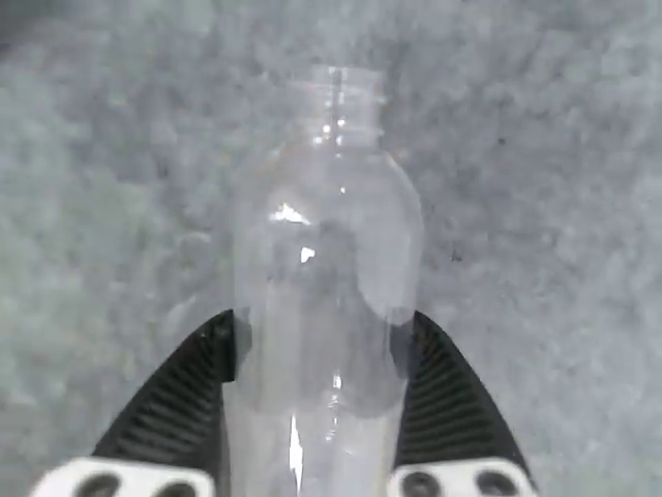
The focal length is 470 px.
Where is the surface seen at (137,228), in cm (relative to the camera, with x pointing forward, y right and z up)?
(14.3, -6.2, 0.6)

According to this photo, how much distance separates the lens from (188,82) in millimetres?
136

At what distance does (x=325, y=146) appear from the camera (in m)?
0.136

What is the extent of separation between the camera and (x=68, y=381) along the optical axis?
15.1 cm

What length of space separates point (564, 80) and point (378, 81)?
0.062 m

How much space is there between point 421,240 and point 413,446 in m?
0.081

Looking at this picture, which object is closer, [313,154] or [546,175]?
[313,154]

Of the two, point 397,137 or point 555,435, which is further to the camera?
point 555,435

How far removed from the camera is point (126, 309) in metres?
0.148

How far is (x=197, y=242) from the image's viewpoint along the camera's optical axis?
0.481 feet

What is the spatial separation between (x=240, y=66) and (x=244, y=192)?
36 mm

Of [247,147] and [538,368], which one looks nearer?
[247,147]

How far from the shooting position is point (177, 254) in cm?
14.7

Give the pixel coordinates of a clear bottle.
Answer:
[326, 238]

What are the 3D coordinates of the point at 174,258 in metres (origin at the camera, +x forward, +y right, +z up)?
(0.147, -0.052, -0.003)

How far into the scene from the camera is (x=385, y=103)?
145 millimetres

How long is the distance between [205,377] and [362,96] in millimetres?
91

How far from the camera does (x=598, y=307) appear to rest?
0.175m
